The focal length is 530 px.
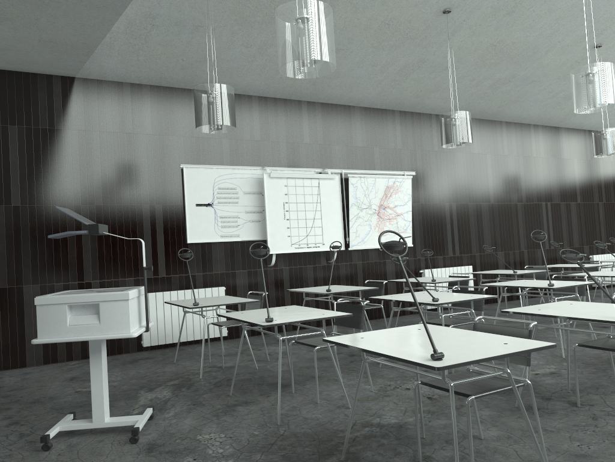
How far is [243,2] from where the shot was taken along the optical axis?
18.4 ft

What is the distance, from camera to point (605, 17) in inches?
282

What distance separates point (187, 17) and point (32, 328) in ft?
12.3

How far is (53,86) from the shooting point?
6087 mm

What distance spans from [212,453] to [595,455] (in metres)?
2.06

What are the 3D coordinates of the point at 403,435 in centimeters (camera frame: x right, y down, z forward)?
(57, 122, 317)

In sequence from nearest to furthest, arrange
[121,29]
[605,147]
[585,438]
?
[585,438]
[121,29]
[605,147]

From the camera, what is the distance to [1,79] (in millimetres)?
5840

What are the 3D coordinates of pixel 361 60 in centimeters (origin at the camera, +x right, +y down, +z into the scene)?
(71, -225, 703)

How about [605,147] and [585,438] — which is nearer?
[585,438]

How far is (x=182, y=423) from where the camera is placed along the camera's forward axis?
361cm

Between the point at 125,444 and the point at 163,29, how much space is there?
170 inches

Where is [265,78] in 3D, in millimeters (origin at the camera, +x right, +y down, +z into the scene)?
(-556, -1999, 6992)

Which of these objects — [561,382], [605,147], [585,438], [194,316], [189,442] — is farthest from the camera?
[605,147]

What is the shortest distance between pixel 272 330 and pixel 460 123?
3.58 meters

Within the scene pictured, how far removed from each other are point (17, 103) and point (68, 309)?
3690mm

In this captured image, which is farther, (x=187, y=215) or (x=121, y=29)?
(x=187, y=215)

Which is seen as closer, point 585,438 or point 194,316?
point 585,438

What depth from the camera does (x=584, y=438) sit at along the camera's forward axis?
2.97 meters

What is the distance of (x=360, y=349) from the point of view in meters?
2.50

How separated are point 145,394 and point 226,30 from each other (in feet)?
13.0

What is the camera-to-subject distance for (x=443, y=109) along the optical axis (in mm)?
8803

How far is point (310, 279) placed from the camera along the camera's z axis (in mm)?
7516
